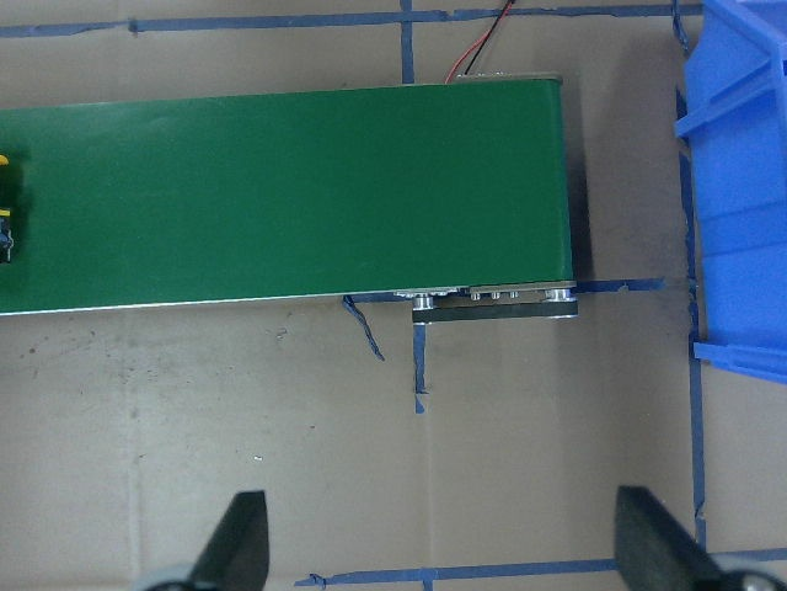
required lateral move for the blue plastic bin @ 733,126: right
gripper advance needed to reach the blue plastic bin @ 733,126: 283 mm
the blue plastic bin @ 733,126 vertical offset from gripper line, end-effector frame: up 153 mm
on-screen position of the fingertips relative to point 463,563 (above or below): above
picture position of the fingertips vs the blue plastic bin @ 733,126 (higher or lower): lower
